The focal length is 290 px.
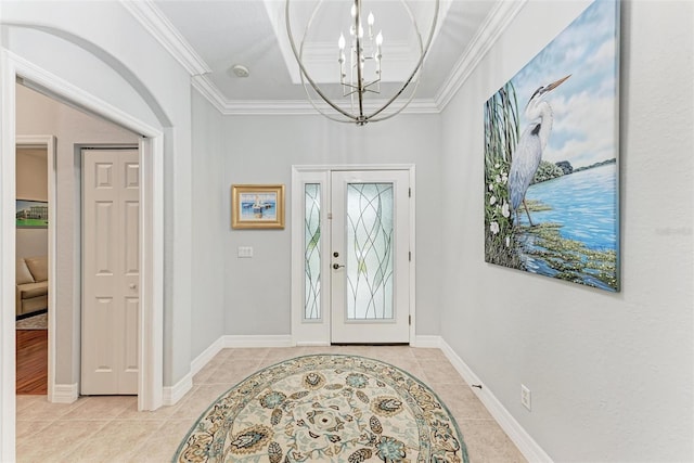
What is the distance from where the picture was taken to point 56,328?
216 centimetres

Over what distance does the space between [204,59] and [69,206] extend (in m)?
1.57

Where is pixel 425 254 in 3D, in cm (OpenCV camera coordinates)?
(88, 26, 321)

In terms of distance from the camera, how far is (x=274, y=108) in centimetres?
319

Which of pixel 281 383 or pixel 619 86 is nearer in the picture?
pixel 619 86

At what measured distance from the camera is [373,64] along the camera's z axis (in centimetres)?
280

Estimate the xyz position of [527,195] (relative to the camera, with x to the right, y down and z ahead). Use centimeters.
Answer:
(102, -20, 161)

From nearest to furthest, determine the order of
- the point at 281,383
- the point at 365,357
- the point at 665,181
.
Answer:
1. the point at 665,181
2. the point at 281,383
3. the point at 365,357

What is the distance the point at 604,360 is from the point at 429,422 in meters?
1.19

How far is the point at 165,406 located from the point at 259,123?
2779 mm

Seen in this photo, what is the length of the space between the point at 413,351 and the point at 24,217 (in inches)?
262

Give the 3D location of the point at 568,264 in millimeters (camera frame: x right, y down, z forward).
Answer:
(1027, 151, 1325)

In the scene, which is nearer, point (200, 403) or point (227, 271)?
point (200, 403)

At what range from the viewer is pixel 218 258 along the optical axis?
3137 millimetres

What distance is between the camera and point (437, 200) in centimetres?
319

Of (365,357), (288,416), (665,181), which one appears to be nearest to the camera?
(665,181)

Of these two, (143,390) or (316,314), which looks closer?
(143,390)

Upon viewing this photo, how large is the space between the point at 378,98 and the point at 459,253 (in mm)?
1820

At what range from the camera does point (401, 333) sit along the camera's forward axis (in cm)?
321

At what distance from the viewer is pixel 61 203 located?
7.11 ft

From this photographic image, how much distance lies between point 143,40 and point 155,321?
1.93 meters

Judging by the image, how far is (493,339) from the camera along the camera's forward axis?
2.05 metres

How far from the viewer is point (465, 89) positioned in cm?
251
